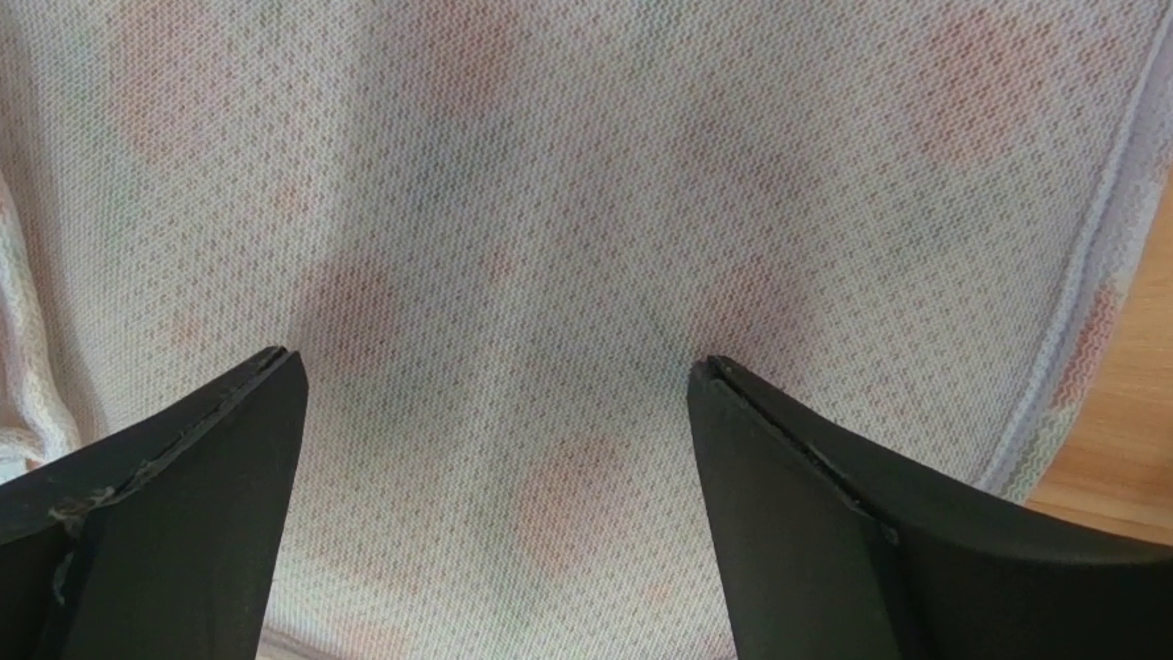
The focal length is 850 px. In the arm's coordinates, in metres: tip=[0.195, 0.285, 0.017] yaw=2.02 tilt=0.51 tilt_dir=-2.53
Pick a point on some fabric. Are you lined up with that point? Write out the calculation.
Fabric: pixel (498, 368)
Going straight down, the gripper lands at: (497, 358)
Error right in the image ≈ 0.000 m
Error up in the image ≈ -0.002 m
Image right, in the arm's axes = (cos(yaw), sin(yaw)) = (cos(2.02), sin(2.02)) = (-0.434, 0.901)
Image up, in the arm's axes = (-sin(yaw), cos(yaw)) = (-0.901, -0.434)
Move = error right × image right + error up × image up = 0.000 × (-0.434, 0.901) + (-0.002) × (-0.901, -0.434) = (0.002, 0.001) m
Goal = tip + move = (0.195, 0.285) + (0.002, 0.001) = (0.197, 0.286) m
Distance to move = √(0.002² + 0.001²) = 0.002 m
Lined up (within 0.02 m)? 0.002 < 0.02, so yes
